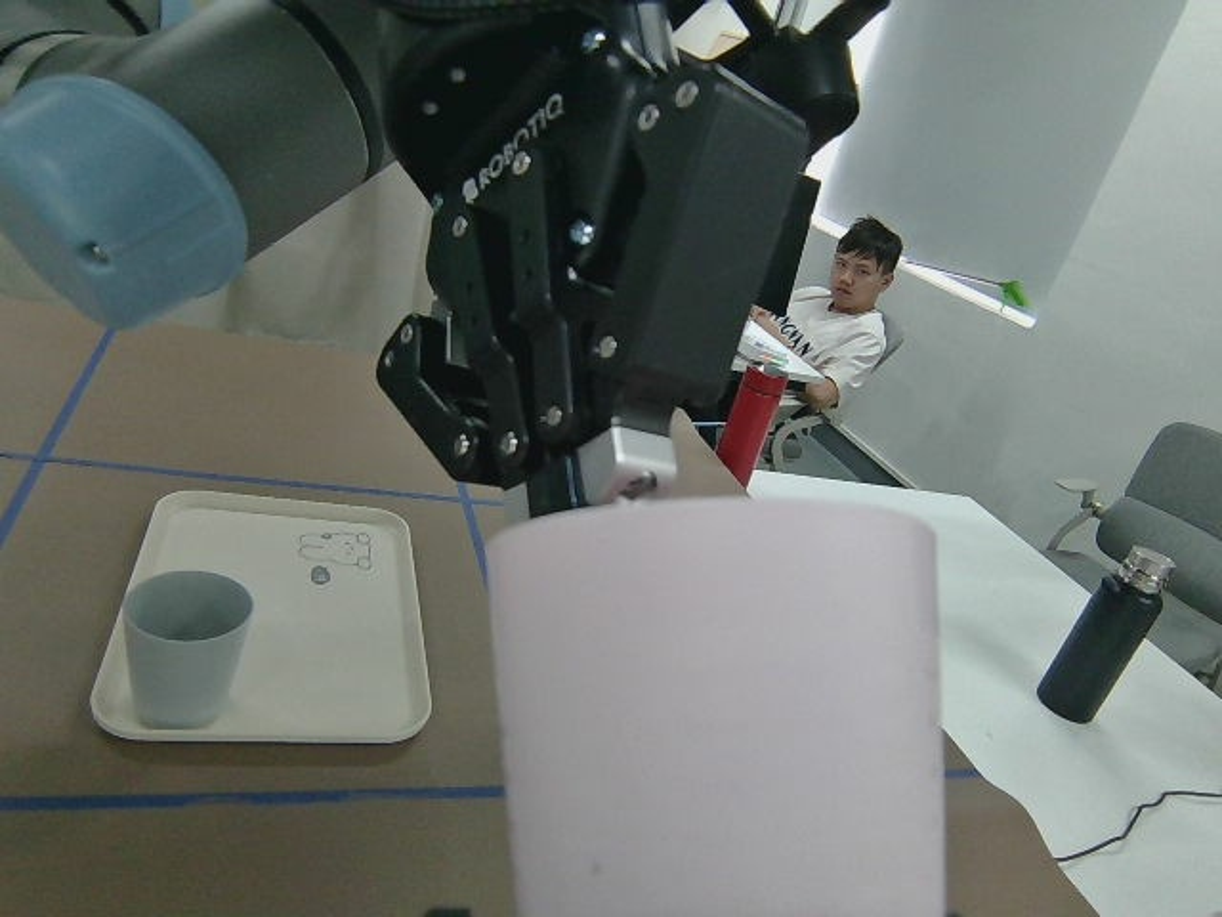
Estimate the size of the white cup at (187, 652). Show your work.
Physical size ≈ 10.1 cm
Edge pixels: (187, 572), (187, 726)
Apparent size = 726 − 572 = 154 px
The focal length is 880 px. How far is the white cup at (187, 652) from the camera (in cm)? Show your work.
Distance = focal length × physical size ÷ apparent size = 880 × 10.1 ÷ 154 = 57.7 cm
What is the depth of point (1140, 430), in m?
2.664
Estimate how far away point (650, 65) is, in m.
0.190
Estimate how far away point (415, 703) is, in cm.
65.9
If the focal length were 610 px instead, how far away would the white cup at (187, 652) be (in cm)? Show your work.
Distance = focal length × physical size ÷ apparent size = 610 × 10.1 ÷ 154 = 40.0 cm
